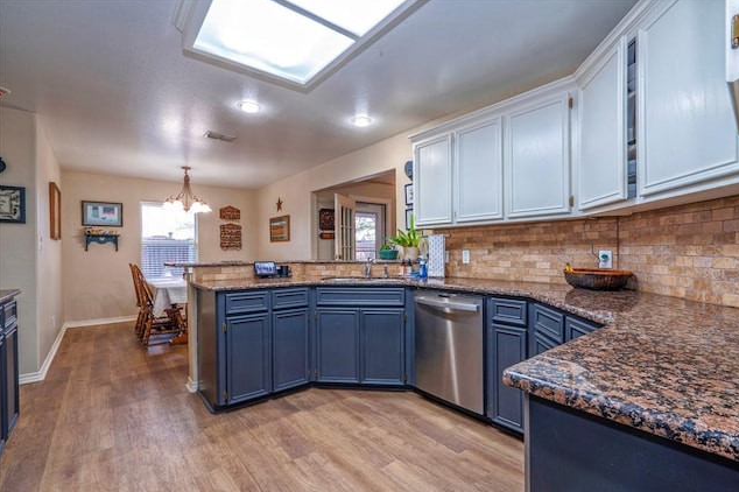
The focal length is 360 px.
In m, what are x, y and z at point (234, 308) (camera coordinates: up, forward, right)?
(-0.44, 2.53, -0.94)

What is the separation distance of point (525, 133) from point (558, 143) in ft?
0.81

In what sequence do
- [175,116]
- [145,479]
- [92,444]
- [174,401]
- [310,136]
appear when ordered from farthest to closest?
[310,136] → [175,116] → [174,401] → [92,444] → [145,479]

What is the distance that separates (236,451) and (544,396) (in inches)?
75.7

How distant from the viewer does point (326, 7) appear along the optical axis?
1.79 meters

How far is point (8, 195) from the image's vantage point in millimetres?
3075

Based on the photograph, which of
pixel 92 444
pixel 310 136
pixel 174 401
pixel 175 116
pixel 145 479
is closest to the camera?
pixel 145 479

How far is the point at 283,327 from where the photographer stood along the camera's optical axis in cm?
276

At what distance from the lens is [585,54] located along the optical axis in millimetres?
2301

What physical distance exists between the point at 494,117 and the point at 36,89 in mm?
3403

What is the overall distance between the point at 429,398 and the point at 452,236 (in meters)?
1.42

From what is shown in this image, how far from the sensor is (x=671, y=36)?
1.39 metres

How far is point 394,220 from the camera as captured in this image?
20.8 ft

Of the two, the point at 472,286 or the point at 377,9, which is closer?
the point at 377,9

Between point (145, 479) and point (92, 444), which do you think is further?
point (92, 444)

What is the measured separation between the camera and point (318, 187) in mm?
5233

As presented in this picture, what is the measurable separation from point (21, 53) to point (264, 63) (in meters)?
1.45

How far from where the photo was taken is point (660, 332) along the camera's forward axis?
1.10 m

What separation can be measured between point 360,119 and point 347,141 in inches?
29.3

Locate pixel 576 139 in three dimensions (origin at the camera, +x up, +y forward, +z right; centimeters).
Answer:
(65, 220, 127)

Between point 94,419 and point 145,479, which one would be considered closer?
point 145,479

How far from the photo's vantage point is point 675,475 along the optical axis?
23.3 inches

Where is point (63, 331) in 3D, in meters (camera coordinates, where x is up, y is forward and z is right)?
(-1.17, 4.93, -4.17)
